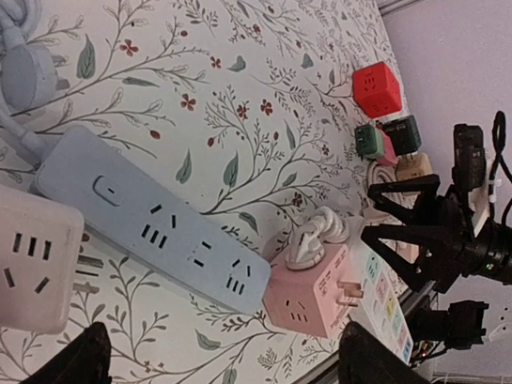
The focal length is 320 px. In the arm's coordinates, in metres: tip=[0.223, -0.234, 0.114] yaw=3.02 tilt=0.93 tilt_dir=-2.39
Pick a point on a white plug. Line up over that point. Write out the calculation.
White plug: at (11, 241)
Spot straight below the gripper: (102, 296)
Offset right in the picture ≈ -0.060 m
Offset up in the picture ≈ 0.029 m
Picture right, in the arm's axes = (cos(yaw), sin(yaw)) = (cos(3.02), sin(3.02)) = (-0.993, 0.121)
Picture up, in the arm's axes = (-sin(yaw), cos(yaw)) = (-0.121, -0.993)
Move = offset right × picture right + offset up × picture up = -0.060 × (-0.993, 0.121) + 0.029 × (-0.121, -0.993) = (0.056, -0.036) m
Target = tip + move = (0.223, -0.234) + (0.056, -0.036) = (0.279, -0.270) m
Length of the move = √(0.056² + (-0.036)²) = 0.067 m
Already lined up (within 0.02 m)? 0.067 ≥ 0.02, so no
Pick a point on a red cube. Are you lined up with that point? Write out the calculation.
Red cube: at (376, 88)
Spot straight below the gripper: (102, 296)
Offset right in the picture ≈ 0.347 m
Offset up in the picture ≈ 0.254 m
Picture right, in the arm's axes = (cos(yaw), sin(yaw)) = (cos(3.02), sin(3.02)) = (-0.993, 0.121)
Picture up, in the arm's axes = (-sin(yaw), cos(yaw)) = (-0.121, -0.993)
Move = offset right × picture right + offset up × picture up = 0.347 × (-0.993, 0.121) + 0.254 × (-0.121, -0.993) = (-0.375, -0.210) m
Target = tip + move = (0.223, -0.234) + (-0.375, -0.210) = (-0.152, -0.444) m
Length of the move = √((-0.375)² + (-0.210)²) = 0.430 m
Lined up (within 0.02 m)? 0.430 ≥ 0.02, so no
